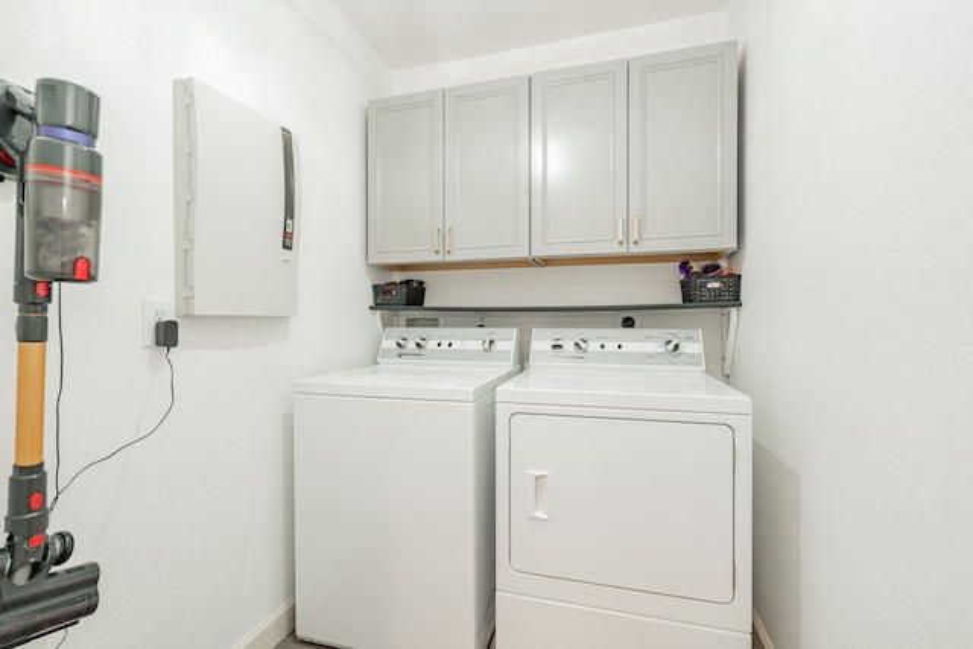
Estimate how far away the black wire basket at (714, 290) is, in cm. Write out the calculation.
Endpoints: (680, 289), (741, 288)
Actual size ≈ 26.6 cm
Size in pixels = √((741 - 680)² + (289 - 288)²) = 61 px
Focal length ≈ 430 px
Depth = focal length × actual size / size in pixels = 430 × 26.6 / 61 = 187.5 cm
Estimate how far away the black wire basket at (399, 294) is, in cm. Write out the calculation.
Endpoints: (372, 292), (425, 292)
Actual size ≈ 29.0 cm
Size in pixels = 425 - 372 = 53 px
Depth = focal length × actual size / size in pixels = 430 × 29.0 / 53 = 235.3 cm
